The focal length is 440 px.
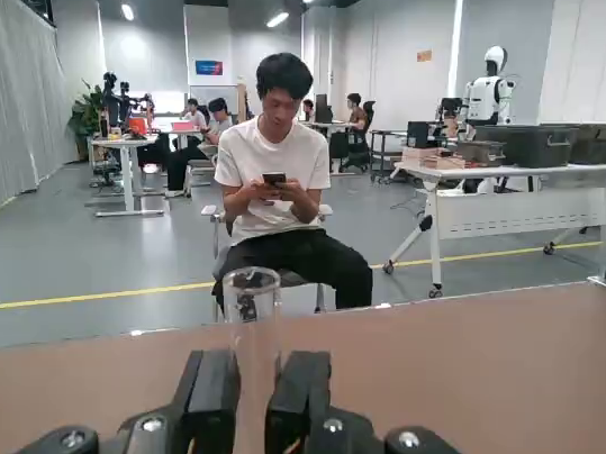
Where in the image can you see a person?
(277,199)

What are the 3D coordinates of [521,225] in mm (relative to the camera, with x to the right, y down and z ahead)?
(1360, -9, 2757)

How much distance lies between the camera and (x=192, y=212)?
4.397 m

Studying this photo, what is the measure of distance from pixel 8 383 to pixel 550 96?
16.565 ft

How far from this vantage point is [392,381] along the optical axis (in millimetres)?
534

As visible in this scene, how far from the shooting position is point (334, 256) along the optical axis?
160.6cm

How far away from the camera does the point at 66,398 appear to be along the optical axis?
1.579 feet

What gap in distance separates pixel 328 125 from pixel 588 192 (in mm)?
3832

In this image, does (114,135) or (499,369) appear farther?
(114,135)

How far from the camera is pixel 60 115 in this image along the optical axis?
21.075 feet

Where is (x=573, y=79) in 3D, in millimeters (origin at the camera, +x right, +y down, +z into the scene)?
(2548, -1391, 4196)

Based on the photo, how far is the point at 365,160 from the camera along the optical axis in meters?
6.454

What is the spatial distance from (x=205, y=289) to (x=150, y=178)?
156.01 inches

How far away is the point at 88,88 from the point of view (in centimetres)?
620.9

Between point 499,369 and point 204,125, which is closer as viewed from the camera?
point 499,369

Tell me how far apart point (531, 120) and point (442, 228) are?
9.141ft

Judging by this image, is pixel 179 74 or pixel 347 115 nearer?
pixel 179 74

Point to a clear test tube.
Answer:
(251, 300)

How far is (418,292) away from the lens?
2.616m
